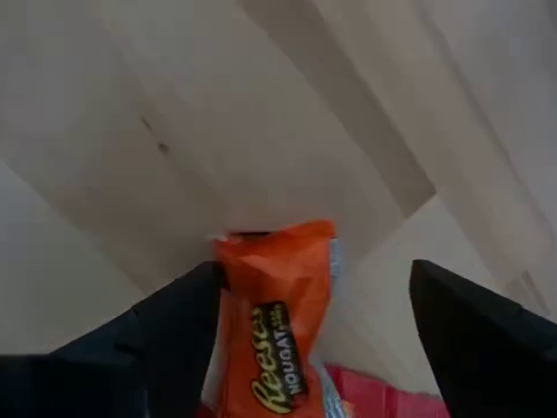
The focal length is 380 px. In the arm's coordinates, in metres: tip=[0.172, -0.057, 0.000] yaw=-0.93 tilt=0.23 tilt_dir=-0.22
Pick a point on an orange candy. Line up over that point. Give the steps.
Orange candy: pixel (233, 314)
Going straight down, the gripper lands at: (308, 275)
Offset right in the picture ≈ -0.022 m
Offset up in the picture ≈ -0.009 m
Picture right, in the arm's axes = (cos(yaw), sin(yaw)) = (cos(-0.93), sin(-0.93)) = (0.598, -0.802)
Picture up, in the arm's axes = (-sin(yaw), cos(yaw)) = (0.802, 0.598)
Move = offset right × picture right + offset up × picture up = -0.022 × (0.598, -0.802) + (-0.009) × (0.802, 0.598) = (-0.020, 0.012) m
Goal = tip + move = (0.172, -0.057) + (-0.020, 0.012) = (0.152, -0.045) m
Length of the move = √((-0.020)² + 0.012²) = 0.023 m
Lined up before moving (within 0.02 m)? 0.023 ≥ 0.02, so no
